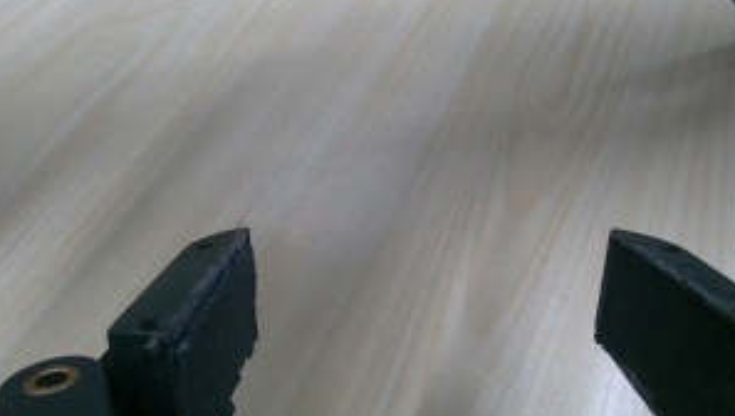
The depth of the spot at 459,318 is 153 millimetres.
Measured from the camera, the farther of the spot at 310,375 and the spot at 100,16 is the spot at 100,16.
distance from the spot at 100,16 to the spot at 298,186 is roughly 127 millimetres
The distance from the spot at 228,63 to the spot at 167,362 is 168 millimetres.
